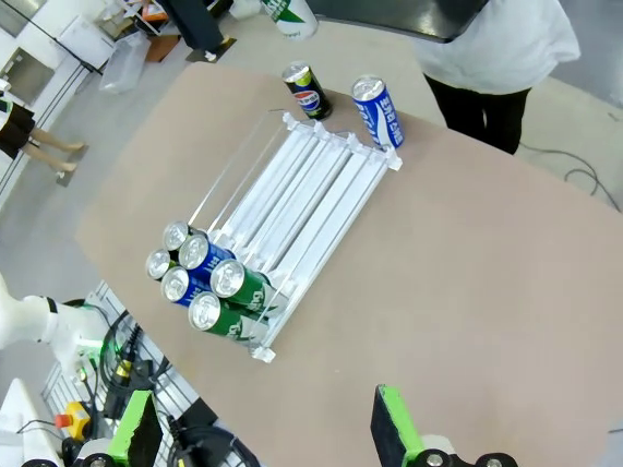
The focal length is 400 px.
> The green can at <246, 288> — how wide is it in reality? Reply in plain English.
A gripper closing on the green can at <246, 288> needs an opening of about 4.8 cm.
